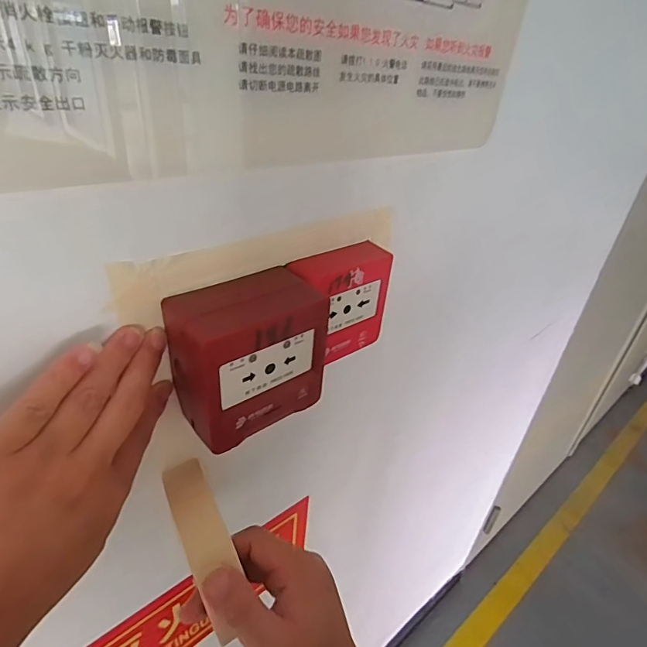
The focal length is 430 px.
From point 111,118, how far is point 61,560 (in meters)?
0.199

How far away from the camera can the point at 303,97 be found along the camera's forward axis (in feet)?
0.832

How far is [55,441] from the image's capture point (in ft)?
0.649

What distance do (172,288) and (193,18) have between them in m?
0.135

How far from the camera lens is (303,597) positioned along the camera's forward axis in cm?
24.9

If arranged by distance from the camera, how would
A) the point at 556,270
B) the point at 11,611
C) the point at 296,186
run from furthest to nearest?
the point at 556,270, the point at 296,186, the point at 11,611

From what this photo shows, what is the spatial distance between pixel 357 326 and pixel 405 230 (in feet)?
2.738

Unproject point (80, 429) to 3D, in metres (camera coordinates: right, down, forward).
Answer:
(-0.116, 0.051, 0.207)

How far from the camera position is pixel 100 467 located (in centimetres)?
20.9

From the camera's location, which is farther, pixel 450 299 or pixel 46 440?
pixel 450 299

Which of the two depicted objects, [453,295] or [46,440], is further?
[453,295]

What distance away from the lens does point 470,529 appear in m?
1.420

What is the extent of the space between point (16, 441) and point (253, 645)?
0.518 feet

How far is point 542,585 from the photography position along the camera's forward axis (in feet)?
5.369

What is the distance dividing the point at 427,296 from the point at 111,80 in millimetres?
1084

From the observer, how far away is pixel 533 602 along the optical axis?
160.0 cm

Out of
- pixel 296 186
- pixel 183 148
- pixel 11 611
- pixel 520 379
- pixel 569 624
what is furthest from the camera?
pixel 569 624

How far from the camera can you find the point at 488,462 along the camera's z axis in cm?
131.6

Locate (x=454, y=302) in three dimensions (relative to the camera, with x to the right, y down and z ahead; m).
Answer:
(0.356, -0.056, 1.172)

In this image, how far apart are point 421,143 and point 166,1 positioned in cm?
21.3

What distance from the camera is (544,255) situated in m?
0.987

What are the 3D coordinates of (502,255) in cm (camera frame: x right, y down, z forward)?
(43.9, -16.6, 105.9)

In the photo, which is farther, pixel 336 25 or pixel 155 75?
pixel 336 25
